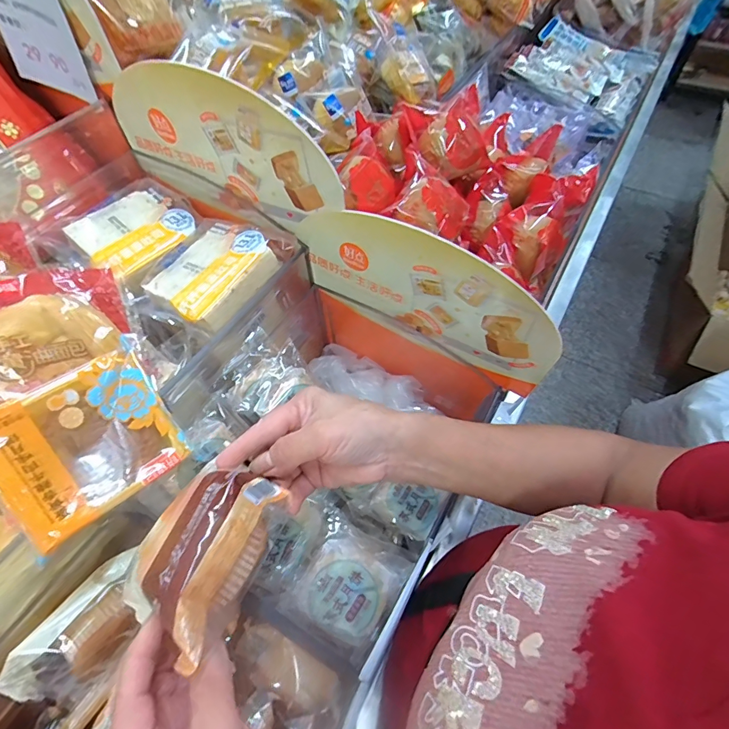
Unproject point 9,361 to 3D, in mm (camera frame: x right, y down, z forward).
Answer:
(-256, -2, 302)

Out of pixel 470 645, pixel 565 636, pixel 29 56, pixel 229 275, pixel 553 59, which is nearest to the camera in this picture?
pixel 565 636

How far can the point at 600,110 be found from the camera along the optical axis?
75.3 cm

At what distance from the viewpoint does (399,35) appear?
49.3 cm

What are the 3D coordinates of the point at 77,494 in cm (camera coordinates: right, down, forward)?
(-19.8, 9.0, 28.9)

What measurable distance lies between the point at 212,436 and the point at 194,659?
0.174 meters

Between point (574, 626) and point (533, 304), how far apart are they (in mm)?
236

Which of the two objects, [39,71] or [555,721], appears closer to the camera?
[555,721]

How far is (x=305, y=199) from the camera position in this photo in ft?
1.337

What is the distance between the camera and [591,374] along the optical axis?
4.885 feet

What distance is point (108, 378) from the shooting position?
12.23 inches

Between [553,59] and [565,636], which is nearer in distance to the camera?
[565,636]

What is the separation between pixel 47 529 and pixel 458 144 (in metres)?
0.506

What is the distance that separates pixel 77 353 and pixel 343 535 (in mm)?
265

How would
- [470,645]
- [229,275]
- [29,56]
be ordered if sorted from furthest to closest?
[29,56] > [229,275] > [470,645]

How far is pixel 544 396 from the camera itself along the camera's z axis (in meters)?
1.440

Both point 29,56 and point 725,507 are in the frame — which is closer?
point 725,507

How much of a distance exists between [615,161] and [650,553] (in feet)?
2.785

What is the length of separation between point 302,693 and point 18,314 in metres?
0.392

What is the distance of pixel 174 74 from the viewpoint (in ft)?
1.230

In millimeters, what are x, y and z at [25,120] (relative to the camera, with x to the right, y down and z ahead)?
(-385, -276, 474)

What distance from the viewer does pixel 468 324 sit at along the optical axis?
1.373 feet

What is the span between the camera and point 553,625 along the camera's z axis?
215mm
